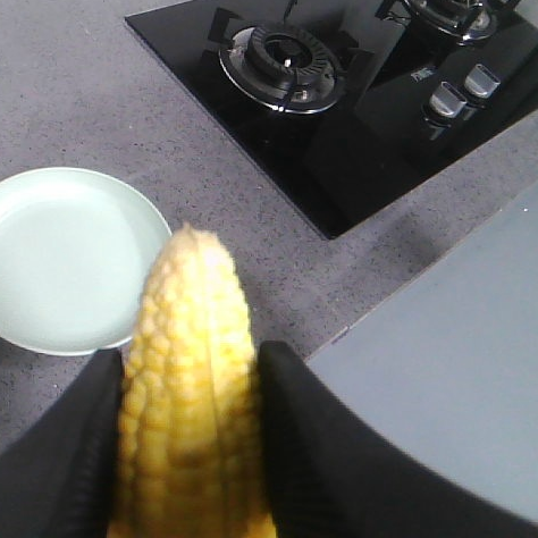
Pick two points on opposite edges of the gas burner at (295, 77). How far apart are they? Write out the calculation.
Physical size ≈ 15.1 cm
Edge pixels: (237, 33), (331, 104)
Size in the image = √((331 - 237)² + (104 - 33)²) = 118 px
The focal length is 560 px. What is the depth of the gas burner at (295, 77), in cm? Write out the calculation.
Depth = focal length × physical size / size in the image = 560 × 15.1 / 118 = 71.7 cm
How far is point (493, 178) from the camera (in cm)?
72.1
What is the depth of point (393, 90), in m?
0.773
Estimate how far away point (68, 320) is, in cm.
47.5
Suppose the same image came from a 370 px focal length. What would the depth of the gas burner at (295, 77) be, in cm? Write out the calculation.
Depth = focal length × physical size / size in the image = 370 × 15.1 / 118 = 47.3 cm
